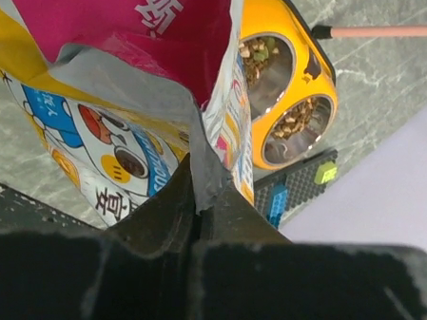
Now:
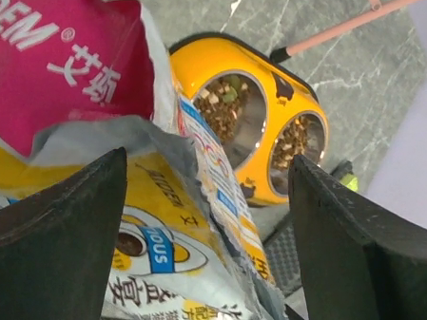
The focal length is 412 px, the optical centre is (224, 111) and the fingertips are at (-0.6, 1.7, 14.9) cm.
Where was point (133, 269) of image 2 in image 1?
[130, 185]
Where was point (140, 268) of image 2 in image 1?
[137, 187]
